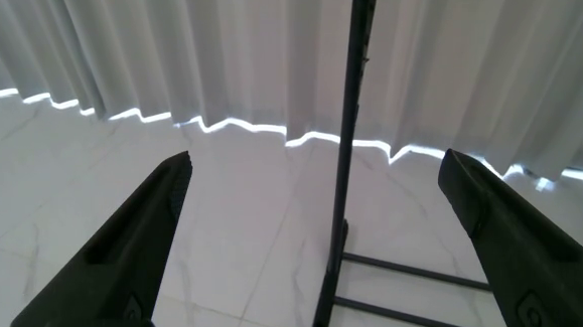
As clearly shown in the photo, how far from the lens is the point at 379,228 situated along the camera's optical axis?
1040 mm

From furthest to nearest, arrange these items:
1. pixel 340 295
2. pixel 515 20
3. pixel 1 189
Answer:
pixel 1 189
pixel 515 20
pixel 340 295

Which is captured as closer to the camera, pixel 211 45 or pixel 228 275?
pixel 228 275

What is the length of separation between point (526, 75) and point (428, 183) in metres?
0.467

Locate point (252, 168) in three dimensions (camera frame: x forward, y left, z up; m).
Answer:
(1.256, 0.148, -0.019)

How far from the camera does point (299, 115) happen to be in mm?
1359

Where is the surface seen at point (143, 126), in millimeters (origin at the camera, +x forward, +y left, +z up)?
(1474, 663, 167)

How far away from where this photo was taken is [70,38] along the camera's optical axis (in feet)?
4.425

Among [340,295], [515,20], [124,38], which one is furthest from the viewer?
[124,38]

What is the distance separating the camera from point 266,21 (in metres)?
1.203

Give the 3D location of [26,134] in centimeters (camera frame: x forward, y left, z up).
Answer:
(143.1, 116.1, 12.8)

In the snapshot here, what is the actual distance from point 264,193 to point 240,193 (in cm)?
8.4

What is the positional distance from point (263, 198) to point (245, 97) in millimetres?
511

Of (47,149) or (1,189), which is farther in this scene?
(47,149)

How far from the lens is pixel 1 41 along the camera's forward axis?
151.2cm

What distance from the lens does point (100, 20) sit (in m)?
1.318

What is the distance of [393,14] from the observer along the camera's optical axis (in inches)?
43.08

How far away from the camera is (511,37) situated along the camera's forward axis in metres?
1.047

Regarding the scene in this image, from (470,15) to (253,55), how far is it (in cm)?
76.0

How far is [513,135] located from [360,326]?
2.880 feet

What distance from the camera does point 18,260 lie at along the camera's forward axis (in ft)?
3.080

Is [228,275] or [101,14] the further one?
[101,14]

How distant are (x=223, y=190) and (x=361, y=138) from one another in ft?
1.990
